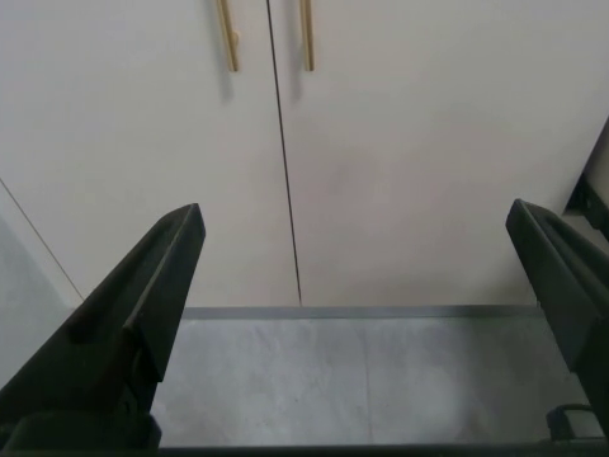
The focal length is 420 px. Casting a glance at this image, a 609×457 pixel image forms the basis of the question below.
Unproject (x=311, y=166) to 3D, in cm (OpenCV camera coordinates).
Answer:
(1.0, -8.1, 54.1)

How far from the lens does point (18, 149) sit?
53.1 centimetres

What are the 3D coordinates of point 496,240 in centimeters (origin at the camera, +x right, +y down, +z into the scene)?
(29.9, 1.8, 62.8)

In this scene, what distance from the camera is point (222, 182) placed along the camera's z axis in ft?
1.834

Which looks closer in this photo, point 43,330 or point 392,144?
point 392,144

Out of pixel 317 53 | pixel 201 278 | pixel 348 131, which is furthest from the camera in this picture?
pixel 201 278

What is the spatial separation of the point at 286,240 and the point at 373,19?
330 mm

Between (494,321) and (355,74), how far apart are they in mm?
601

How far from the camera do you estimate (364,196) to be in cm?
57.3

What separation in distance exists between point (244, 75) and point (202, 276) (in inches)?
13.97

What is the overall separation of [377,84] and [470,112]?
0.119 metres

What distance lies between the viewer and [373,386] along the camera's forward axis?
730mm

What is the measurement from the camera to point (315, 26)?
1.381 feet

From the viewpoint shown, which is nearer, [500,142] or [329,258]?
[500,142]

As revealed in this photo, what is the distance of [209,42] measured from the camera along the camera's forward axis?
1.429 feet

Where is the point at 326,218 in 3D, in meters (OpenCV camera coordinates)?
(0.033, -0.015, 0.602)

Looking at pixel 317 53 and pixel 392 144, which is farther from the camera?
pixel 392 144

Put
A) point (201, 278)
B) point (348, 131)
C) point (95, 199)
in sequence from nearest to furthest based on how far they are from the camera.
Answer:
point (348, 131) < point (95, 199) < point (201, 278)

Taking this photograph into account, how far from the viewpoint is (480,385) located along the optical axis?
2.348 feet

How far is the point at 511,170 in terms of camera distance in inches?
21.19

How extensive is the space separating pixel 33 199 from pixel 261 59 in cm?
38.3

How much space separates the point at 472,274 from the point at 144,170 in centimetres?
53.4

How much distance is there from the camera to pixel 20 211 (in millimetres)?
602
